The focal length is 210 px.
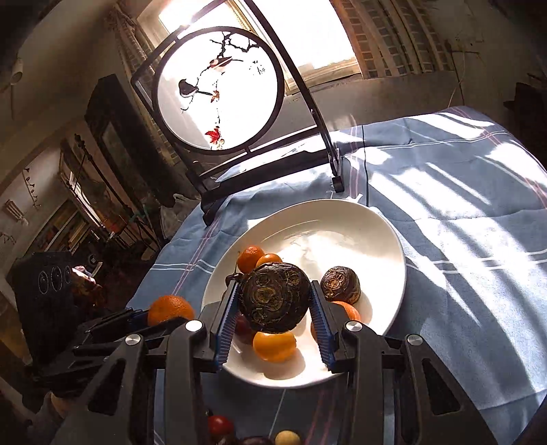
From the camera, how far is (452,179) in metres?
0.242

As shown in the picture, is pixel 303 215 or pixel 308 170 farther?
pixel 308 170

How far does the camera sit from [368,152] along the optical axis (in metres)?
0.416

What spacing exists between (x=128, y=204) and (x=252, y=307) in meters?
2.290

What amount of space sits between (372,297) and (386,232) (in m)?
0.075

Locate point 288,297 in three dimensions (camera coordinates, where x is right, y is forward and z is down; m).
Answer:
(0.008, 0.112, 0.035)

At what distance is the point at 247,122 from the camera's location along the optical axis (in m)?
0.400

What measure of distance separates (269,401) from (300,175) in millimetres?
450

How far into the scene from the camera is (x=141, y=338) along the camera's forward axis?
0.065 metres

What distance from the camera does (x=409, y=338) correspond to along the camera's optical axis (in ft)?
0.214

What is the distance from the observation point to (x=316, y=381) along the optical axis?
0.445ft

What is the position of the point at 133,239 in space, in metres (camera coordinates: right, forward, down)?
(-2.098, 2.618, 0.096)

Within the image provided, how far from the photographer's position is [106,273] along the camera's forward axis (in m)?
2.834

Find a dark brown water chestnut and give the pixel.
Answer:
(275,298)

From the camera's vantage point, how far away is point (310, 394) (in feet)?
0.511

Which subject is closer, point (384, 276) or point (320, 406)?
point (320, 406)

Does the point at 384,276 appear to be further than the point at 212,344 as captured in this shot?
Yes

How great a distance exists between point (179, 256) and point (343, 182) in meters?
0.403
